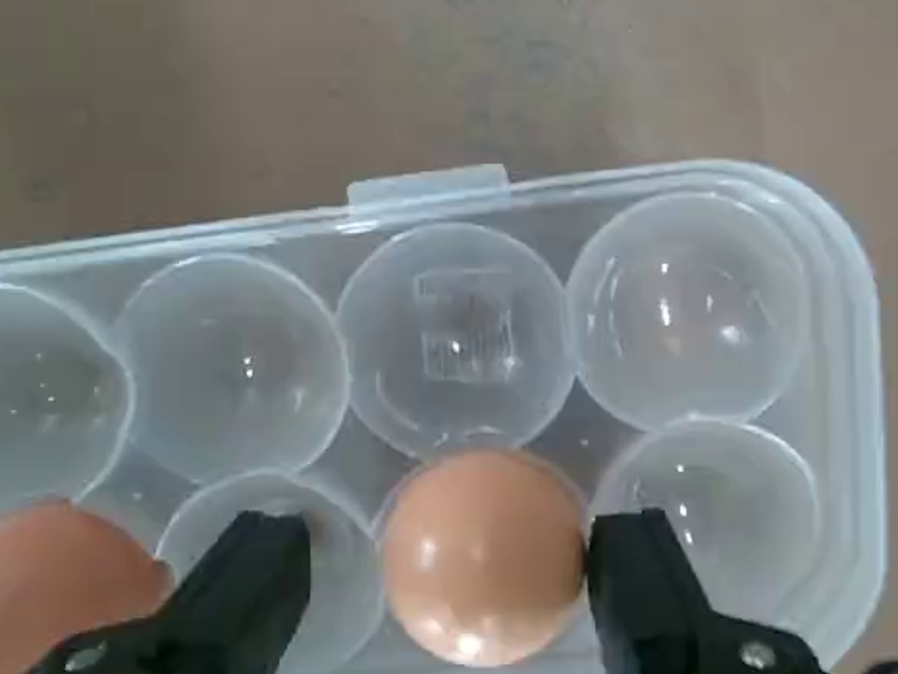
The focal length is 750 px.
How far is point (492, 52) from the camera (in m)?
0.17
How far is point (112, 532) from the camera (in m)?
0.16
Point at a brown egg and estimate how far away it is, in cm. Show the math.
Pixel: (484, 545)
Edges: (482, 451), (482, 665)
Size in the image = 665 - 451 = 214 px
Actual size ≈ 3.8 cm
Depth = focal length · actual size / size in the image = 750 · 3.8 / 214 = 13.3 cm
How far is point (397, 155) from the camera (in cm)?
17.5
